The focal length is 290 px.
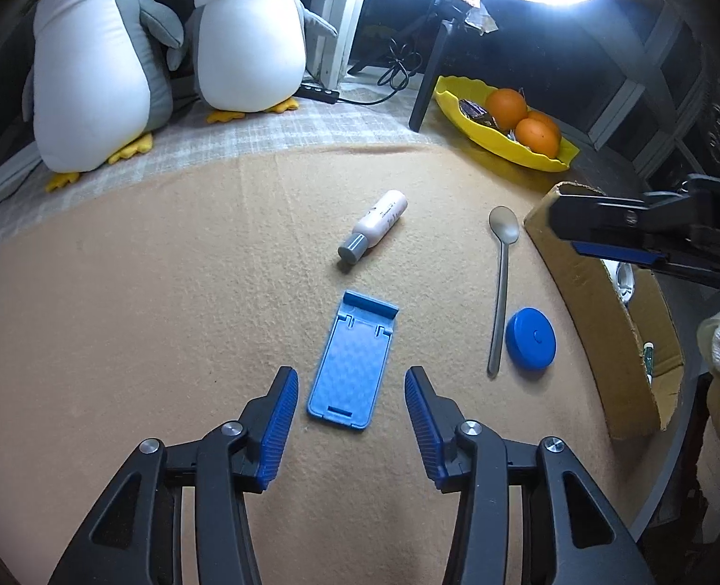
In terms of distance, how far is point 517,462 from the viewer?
0.064m

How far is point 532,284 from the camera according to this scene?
23.1cm

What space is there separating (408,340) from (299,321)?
6.9 centimetres

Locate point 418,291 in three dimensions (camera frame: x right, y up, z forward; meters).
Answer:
(0.041, 0.001, 0.199)

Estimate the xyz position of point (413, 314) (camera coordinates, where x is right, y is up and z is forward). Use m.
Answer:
(0.036, -0.014, 0.190)

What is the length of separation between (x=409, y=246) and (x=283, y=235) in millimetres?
93

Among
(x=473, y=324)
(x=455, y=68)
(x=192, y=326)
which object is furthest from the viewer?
(x=455, y=68)

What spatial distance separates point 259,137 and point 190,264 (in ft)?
0.511

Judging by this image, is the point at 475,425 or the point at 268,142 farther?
the point at 268,142

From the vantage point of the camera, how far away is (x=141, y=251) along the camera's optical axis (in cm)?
16.4

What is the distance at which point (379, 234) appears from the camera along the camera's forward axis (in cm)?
19.6

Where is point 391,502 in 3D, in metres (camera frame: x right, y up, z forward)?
(0.019, -0.118, 0.131)

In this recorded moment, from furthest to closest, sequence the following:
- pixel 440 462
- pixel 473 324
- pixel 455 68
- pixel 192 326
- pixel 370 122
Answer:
pixel 455 68 → pixel 370 122 → pixel 473 324 → pixel 192 326 → pixel 440 462

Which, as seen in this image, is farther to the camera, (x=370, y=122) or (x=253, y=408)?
(x=370, y=122)

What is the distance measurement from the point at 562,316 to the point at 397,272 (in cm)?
17.2

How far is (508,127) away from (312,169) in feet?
1.084

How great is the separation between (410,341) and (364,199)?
12.1cm

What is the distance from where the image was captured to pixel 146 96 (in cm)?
17.5

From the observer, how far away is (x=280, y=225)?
0.199m

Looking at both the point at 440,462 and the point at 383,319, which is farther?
the point at 383,319

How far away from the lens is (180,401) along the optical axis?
13.1 cm

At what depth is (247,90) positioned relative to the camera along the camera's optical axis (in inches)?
8.84

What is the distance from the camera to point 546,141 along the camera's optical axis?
30.6cm
